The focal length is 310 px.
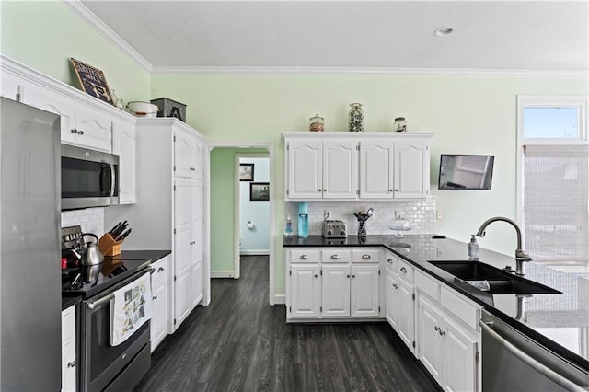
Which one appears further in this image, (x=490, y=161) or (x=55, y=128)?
(x=490, y=161)

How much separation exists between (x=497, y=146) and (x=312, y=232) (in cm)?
272

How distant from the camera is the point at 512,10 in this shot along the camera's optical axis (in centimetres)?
274

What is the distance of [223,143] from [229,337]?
7.69ft

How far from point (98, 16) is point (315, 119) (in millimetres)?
2414

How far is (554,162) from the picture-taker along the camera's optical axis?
4152mm

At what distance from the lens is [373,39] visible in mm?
3246

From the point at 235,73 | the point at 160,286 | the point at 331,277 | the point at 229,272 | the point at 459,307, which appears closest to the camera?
the point at 459,307

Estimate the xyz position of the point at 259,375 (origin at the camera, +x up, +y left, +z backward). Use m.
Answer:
(-1.46, 0.29, -2.54)

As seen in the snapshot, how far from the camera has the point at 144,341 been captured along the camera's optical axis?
2.46 meters

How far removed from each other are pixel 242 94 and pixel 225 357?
3076 millimetres

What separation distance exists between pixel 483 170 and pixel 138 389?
4.35m

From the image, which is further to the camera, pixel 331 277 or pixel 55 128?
pixel 331 277

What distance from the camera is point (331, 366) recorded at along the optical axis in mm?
2646

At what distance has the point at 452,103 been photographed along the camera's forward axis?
416 centimetres

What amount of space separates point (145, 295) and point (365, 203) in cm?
279

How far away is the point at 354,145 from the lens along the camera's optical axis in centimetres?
378

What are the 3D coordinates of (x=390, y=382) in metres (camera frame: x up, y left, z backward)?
(-1.44, -0.74, -2.42)

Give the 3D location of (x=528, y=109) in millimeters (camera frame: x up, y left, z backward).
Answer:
(1176, -3168, -4227)

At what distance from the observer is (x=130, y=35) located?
318 centimetres

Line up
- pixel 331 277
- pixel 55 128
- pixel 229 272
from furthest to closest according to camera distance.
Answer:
pixel 229 272 > pixel 331 277 > pixel 55 128

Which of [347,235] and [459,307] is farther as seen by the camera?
[347,235]

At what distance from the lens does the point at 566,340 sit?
3.92 ft
